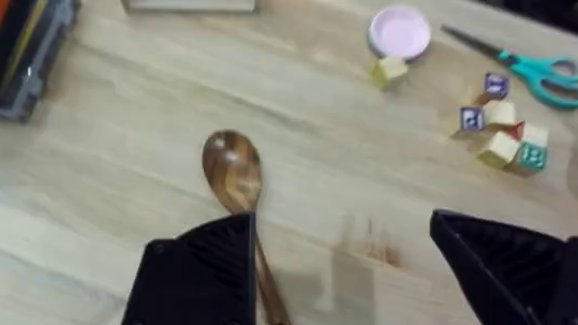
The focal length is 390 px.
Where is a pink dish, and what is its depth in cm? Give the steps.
Location: (399, 28)
Opposite edges: (370, 26), (431, 36)
Apparent size = sqrt((431 - 370)^2 + (36 - 26)^2) = 62 px
True size: about 8.2 cm
Distance from the camera = focal length * true size / apparent size = 390 * 8.2 / 62 = 51.6 cm
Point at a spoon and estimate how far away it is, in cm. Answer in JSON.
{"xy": [232, 165], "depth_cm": 45.3}
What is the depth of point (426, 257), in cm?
45.8
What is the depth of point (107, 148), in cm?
47.2
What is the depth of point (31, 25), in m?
0.462
